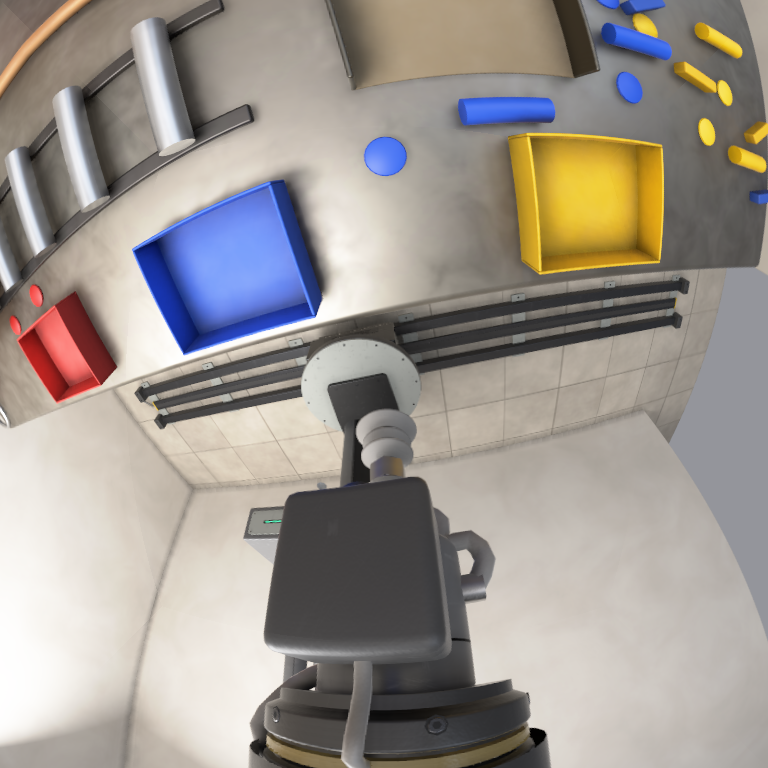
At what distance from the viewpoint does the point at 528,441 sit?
1.722 meters

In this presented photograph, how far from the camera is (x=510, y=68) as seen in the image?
182mm

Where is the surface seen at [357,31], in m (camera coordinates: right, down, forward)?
(-0.023, -0.303, 0.164)

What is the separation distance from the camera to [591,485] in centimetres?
138.3

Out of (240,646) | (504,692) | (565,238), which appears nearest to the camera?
(504,692)

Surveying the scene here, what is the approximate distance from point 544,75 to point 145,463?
7.454 ft

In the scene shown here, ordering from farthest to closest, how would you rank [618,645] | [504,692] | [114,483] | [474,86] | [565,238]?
1. [114,483]
2. [618,645]
3. [565,238]
4. [474,86]
5. [504,692]

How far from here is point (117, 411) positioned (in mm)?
1452

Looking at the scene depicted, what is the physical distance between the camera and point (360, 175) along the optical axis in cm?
25.4

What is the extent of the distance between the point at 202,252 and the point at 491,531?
1521 millimetres

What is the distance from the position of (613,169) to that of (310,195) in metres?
0.312

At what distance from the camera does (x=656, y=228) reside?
0.234 m

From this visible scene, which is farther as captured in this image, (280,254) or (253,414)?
(253,414)

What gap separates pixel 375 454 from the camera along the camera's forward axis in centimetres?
11.9

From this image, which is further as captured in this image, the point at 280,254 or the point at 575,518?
the point at 575,518

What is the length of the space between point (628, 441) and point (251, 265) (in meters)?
1.998

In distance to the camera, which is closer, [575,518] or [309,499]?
[309,499]

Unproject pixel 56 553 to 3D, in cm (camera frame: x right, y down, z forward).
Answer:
(-149.0, 77.1, 80.8)

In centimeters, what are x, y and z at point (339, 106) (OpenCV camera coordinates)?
(-3.9, -24.2, 21.3)

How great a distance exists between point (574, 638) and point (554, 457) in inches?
37.77

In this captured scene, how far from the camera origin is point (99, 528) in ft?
3.672

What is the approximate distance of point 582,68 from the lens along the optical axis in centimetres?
15.8

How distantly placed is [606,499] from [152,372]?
178.7cm
